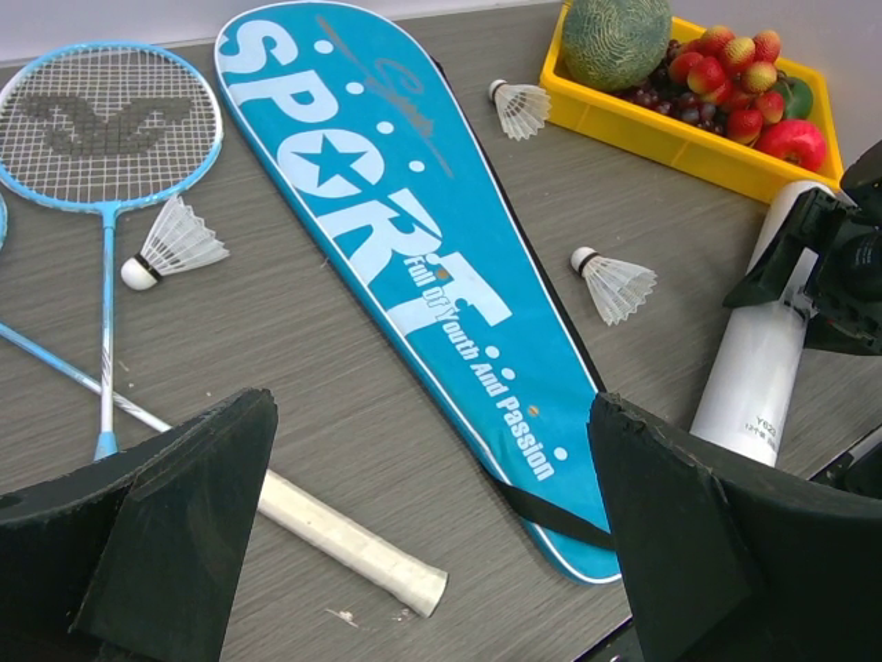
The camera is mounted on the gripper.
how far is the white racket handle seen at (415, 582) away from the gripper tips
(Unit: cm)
~24.5 cm
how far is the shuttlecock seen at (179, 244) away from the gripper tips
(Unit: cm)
~35.3 cm
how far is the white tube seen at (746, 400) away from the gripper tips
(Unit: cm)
~37.5 cm
